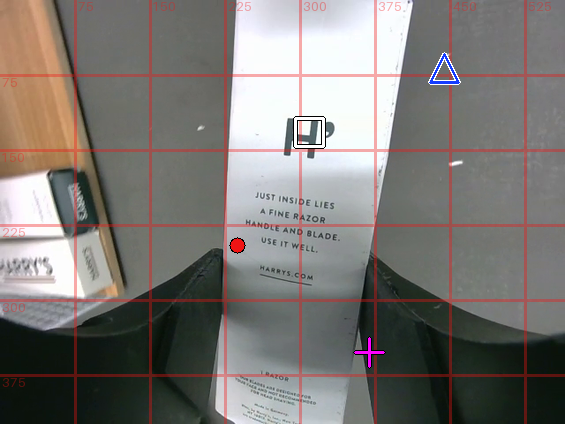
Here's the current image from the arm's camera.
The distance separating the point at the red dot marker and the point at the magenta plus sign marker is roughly six centimetres.
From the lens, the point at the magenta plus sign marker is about twelve centimetres away.
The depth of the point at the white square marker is eleven centimetres.
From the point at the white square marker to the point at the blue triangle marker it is thirteen centimetres.
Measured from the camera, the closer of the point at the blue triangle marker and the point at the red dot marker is the point at the red dot marker.
